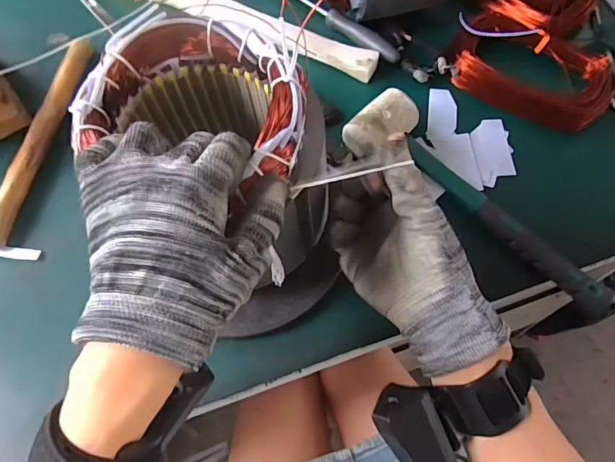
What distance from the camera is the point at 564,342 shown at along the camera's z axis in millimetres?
996

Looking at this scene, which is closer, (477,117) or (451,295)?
(451,295)

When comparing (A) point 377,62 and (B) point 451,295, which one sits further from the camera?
(A) point 377,62

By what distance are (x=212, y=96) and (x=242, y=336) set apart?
192 mm

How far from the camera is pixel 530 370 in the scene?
0.268 meters

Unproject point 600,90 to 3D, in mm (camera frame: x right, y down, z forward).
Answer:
(312, -149, 450)

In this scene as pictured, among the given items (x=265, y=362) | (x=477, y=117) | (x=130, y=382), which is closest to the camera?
(x=130, y=382)

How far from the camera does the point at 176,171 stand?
0.762 ft

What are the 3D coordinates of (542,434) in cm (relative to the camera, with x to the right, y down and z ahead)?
(14.5, 12.6, 26.5)

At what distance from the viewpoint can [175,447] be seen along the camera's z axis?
3.329 feet

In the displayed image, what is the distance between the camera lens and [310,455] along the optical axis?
1.748ft

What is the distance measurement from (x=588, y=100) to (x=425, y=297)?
1.115 ft

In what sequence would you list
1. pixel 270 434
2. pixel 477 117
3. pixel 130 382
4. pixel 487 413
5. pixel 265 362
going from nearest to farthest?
1. pixel 130 382
2. pixel 487 413
3. pixel 265 362
4. pixel 477 117
5. pixel 270 434

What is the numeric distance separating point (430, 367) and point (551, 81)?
39.0cm

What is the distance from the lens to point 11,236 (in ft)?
1.454

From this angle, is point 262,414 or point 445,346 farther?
point 262,414

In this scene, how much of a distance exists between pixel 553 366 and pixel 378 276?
900 millimetres

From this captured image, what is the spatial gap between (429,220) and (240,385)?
0.218 meters

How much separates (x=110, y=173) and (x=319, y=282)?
20.6 centimetres

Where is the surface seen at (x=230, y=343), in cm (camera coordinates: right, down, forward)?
(-6.1, 9.4, 38.8)

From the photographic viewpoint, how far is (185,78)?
13.24 inches

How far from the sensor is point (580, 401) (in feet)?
3.140

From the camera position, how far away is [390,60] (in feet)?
1.636
